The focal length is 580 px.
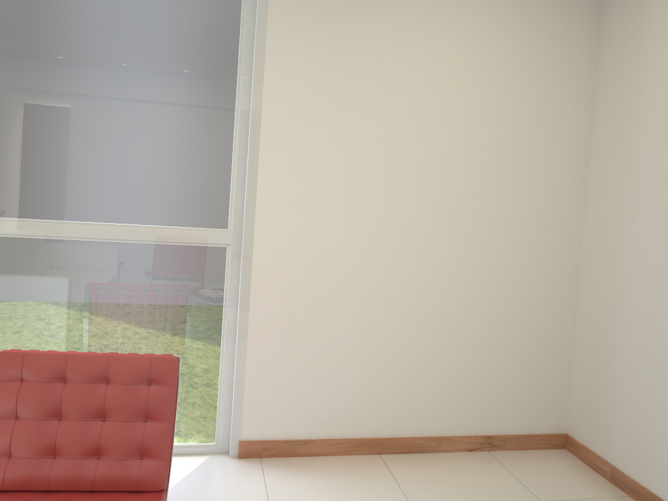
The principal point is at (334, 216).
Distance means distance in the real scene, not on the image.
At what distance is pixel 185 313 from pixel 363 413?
118 centimetres

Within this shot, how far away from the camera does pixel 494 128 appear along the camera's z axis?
11.4ft

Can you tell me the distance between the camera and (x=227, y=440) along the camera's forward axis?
328 centimetres

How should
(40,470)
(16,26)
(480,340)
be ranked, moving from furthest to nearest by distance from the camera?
(480,340) > (16,26) > (40,470)

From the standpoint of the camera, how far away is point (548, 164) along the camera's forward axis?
356 cm

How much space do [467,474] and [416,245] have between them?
1.31 m

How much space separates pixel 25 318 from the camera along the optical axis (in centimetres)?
304

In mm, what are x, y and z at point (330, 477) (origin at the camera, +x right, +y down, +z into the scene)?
(-19, 1398, 3095)

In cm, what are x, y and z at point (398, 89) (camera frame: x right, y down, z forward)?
(38, -73, 334)

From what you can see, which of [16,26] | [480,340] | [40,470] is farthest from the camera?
[480,340]

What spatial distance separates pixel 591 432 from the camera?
11.3 feet

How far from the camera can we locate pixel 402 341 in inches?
135

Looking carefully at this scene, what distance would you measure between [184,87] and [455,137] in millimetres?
1580

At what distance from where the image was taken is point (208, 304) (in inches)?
127

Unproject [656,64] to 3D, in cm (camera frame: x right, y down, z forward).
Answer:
(174, -82, 311)

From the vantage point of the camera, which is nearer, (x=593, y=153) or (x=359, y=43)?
(x=359, y=43)

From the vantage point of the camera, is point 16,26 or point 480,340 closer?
point 16,26

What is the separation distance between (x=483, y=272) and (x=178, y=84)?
208 centimetres

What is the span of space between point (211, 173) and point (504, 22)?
1.95 meters

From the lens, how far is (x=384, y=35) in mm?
3307

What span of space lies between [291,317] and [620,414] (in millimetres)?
1917

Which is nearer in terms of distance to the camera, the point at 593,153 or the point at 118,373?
the point at 118,373

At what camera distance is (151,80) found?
10.2 feet
